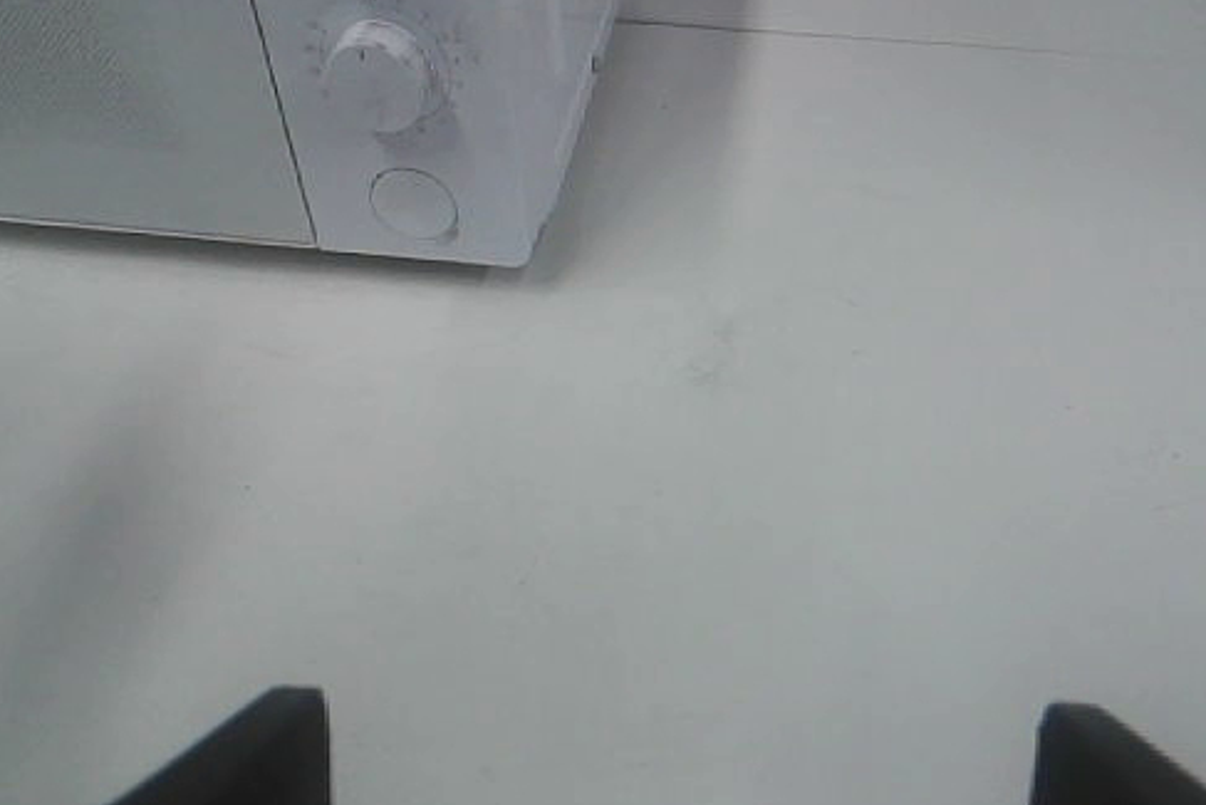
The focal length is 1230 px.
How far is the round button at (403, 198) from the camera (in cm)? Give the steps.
Physical size ≈ 3.5 cm
Edges: (374, 184), (453, 223)
Size in pixels = √((453 − 374)² + (223 − 184)²) = 88 px
Distance from the camera = focal length × physical size ÷ size in pixels = 1230 × 3.5 ÷ 88 = 48.9 cm
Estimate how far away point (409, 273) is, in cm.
54.7
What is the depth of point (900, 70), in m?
0.660
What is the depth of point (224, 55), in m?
0.471
